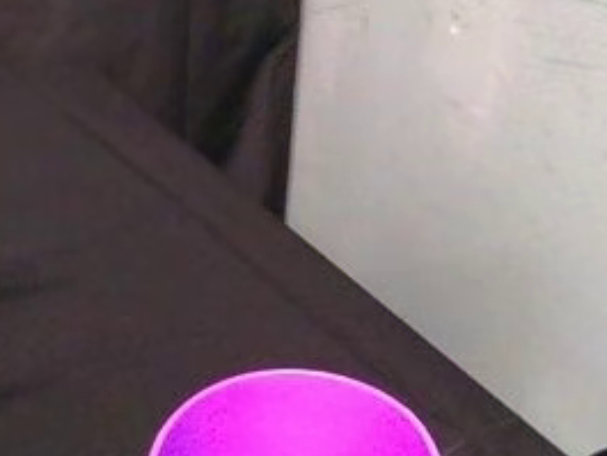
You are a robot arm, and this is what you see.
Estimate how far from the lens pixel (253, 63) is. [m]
1.02 m, roughly.
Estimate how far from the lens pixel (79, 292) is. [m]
0.55 m, roughly.
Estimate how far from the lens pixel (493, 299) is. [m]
0.89 m, roughly.
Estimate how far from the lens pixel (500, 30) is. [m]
0.81 m, roughly.
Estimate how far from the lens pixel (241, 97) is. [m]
1.03 m, roughly.
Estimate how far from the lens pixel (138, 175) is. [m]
0.69 m, roughly.
